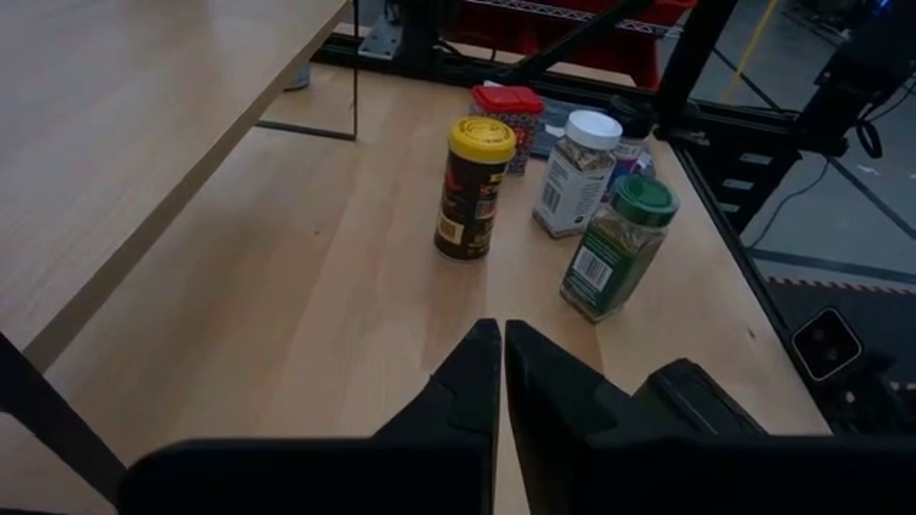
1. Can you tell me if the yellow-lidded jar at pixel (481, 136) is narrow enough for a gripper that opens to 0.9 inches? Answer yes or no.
No
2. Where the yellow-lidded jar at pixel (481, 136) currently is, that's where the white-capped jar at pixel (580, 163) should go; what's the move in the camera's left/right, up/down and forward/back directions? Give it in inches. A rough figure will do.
Left 3 inches, up 0 inches and back 2 inches
